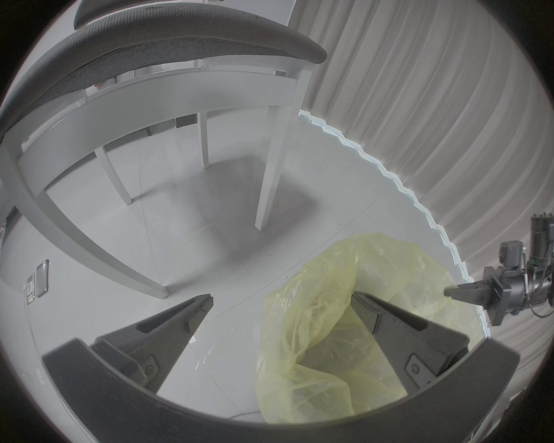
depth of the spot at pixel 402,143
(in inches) 32.2
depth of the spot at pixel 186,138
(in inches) 26.7
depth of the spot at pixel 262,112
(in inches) 44.8
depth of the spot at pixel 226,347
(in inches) 10.5
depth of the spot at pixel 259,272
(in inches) 15.3
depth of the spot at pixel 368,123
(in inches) 38.4
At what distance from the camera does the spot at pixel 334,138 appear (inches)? 44.8
